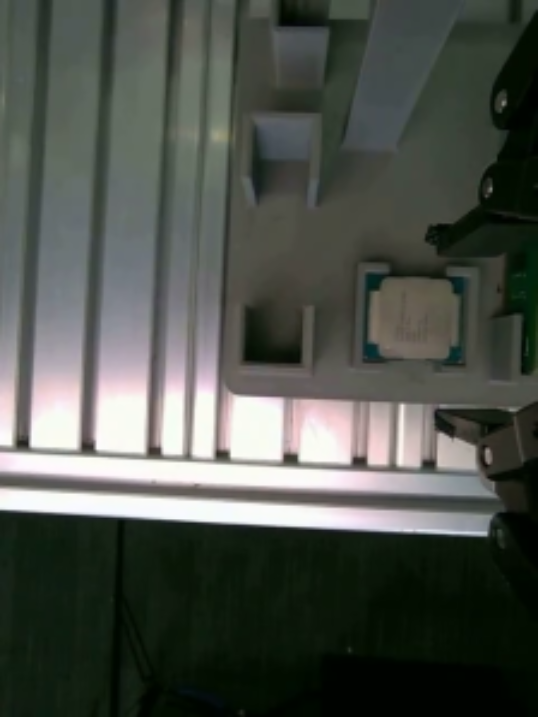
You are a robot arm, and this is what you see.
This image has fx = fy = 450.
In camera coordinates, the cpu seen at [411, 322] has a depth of 234 millimeters.
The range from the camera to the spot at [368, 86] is 196 millimeters.
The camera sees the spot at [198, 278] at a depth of 260 millimeters.
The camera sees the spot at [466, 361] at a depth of 237 millimeters.
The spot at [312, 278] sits 251 millimeters from the camera.
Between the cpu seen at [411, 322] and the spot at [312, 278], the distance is 60 millimeters.
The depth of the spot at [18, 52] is 262 millimeters.
